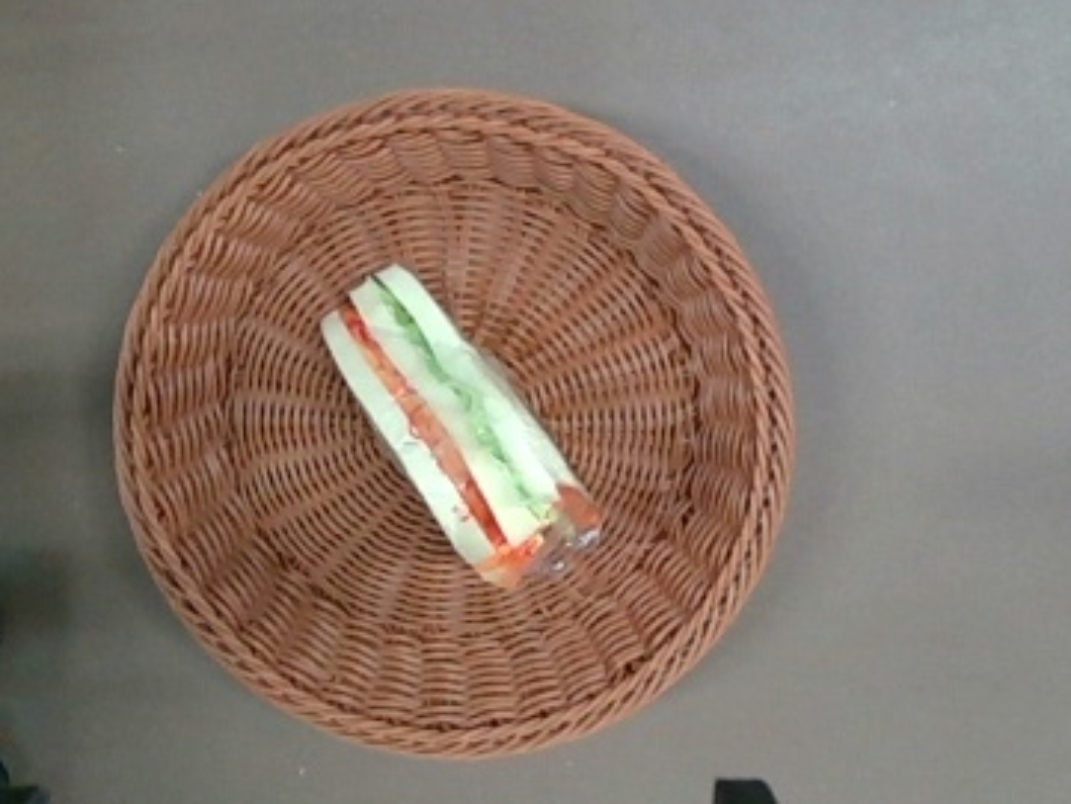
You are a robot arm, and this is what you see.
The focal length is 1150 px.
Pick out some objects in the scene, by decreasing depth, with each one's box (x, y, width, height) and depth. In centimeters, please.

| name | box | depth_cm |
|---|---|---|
| brown wicker basket | [116, 89, 679, 668] | 53.9 |
| wrapped sandwich | [320, 267, 282, 320] | 44.0 |

